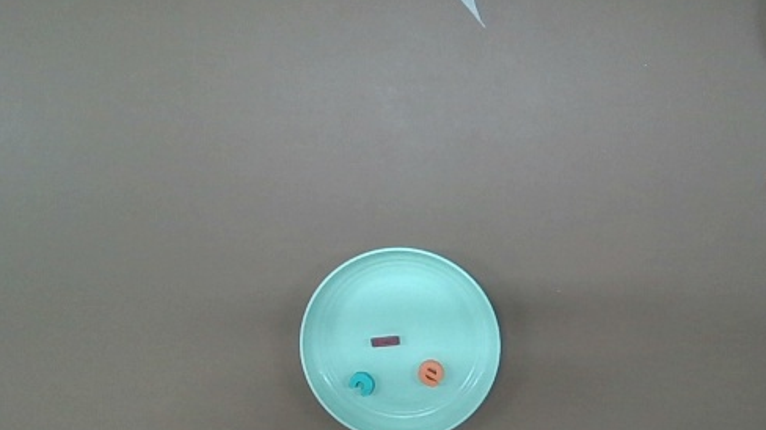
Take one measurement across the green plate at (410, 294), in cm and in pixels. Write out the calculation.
True size ~ 19.7 cm
Opposite edges: (300, 345), (499, 345)
Size in the image = 499 - 300 = 199 px
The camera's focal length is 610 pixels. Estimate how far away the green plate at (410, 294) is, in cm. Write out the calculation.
Depth = focal length * true size / size in the image = 610 * 19.7 / 199 = 60.4 cm
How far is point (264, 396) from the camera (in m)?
0.635
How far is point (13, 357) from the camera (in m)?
0.636
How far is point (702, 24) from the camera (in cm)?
58.0
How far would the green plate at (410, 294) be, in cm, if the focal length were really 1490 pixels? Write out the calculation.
Depth = focal length * true size / size in the image = 1490 * 19.7 / 199 = 147.5 cm
